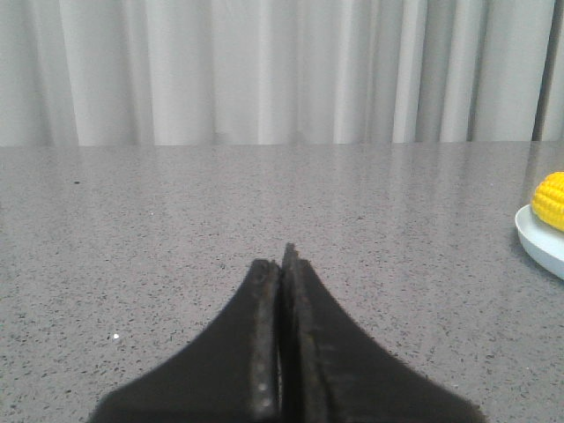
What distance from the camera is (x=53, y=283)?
318mm

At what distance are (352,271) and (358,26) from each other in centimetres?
49.4

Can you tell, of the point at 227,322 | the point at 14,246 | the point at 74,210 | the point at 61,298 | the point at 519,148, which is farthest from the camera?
the point at 519,148

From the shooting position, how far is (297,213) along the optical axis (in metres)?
0.44

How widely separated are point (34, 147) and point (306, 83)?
47.2 cm

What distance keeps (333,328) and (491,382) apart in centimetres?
18.7

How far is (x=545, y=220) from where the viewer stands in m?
0.39

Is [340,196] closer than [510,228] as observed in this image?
No

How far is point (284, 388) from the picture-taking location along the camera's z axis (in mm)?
92

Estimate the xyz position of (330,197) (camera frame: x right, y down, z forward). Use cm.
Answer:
(5.5, 0.7, 48.8)

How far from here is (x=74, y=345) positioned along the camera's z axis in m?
0.25

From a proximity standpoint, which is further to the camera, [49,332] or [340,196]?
[340,196]

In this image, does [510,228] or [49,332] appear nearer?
[49,332]

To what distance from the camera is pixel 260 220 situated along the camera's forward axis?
0.42 metres

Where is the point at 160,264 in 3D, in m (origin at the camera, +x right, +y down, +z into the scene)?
(-0.096, 0.058, 0.342)

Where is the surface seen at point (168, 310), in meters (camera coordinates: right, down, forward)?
(-0.074, 0.078, 0.283)

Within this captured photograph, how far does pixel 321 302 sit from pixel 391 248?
11.32 inches

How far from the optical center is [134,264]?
1.124 feet

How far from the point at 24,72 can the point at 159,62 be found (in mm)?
231

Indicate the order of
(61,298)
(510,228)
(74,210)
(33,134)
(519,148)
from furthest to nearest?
(33,134) > (519,148) > (74,210) > (510,228) > (61,298)

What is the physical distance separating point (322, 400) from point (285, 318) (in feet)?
0.13

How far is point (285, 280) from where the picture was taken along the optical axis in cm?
11.3

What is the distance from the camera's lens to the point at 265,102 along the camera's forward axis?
0.73 metres
